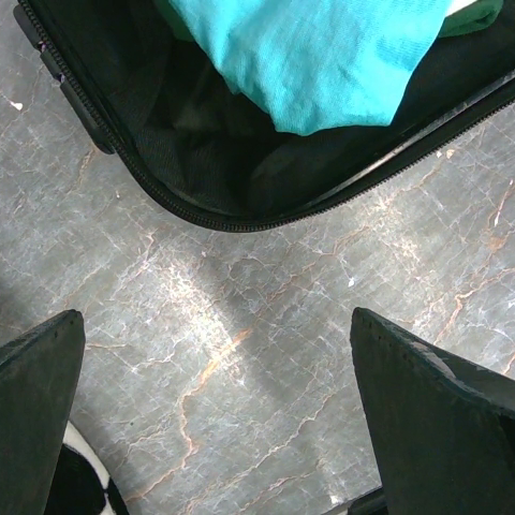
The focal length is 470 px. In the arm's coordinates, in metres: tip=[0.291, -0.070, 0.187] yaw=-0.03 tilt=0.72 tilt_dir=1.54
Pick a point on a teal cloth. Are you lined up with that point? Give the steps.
Teal cloth: at (319, 58)
Where the gripper would land if lowered vertically: (217, 244)
Gap right in the picture ~ 0.044 m
Gap up in the picture ~ 0.094 m
Picture right, in the arm's axes = (cos(yaw), sin(yaw)) = (cos(-0.03), sin(-0.03)) = (1.000, -0.030)
Picture up, in the arm's axes = (-sin(yaw), cos(yaw)) = (0.030, 1.000)
Move = gap right * picture right + gap up * picture up = 0.044 * (1.000, -0.030) + 0.094 * (0.030, 1.000) = (0.047, 0.093) m
Goal = tip + move = (0.291, -0.070) + (0.047, 0.093) = (0.338, 0.023) m
Distance to move = sqrt(0.047**2 + 0.093**2) = 0.104 m
Lined up (within 0.02 m)? 0.104 >= 0.02, so no
